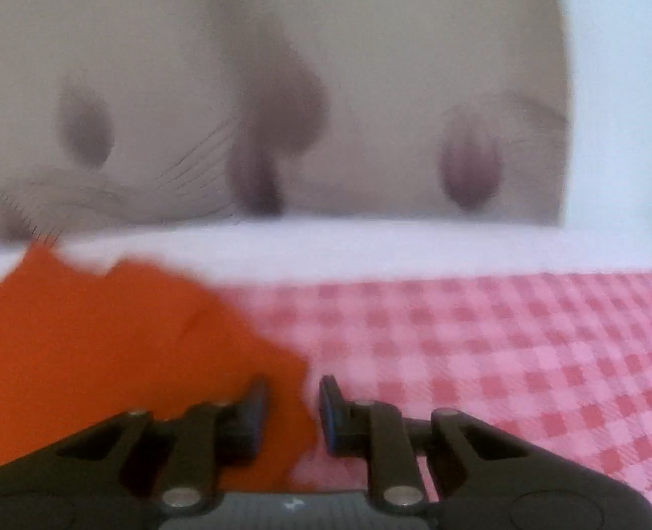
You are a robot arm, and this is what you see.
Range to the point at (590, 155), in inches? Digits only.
11.1
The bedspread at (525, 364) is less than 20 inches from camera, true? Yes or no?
Yes
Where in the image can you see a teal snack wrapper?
Teal snack wrapper not visible
